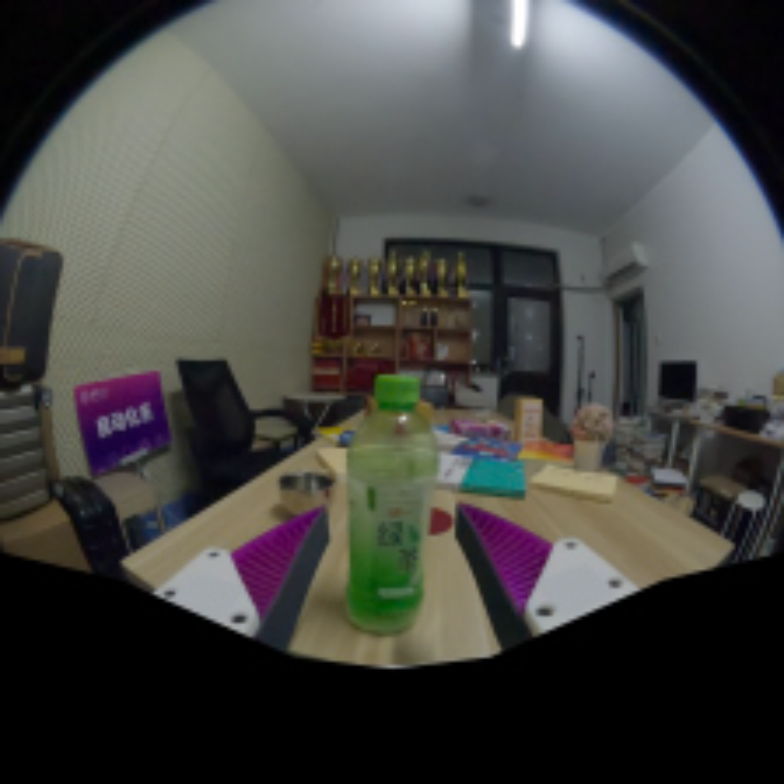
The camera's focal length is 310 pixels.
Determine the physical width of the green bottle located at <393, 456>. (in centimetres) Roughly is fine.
5 centimetres
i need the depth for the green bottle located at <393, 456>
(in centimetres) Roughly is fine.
18 centimetres
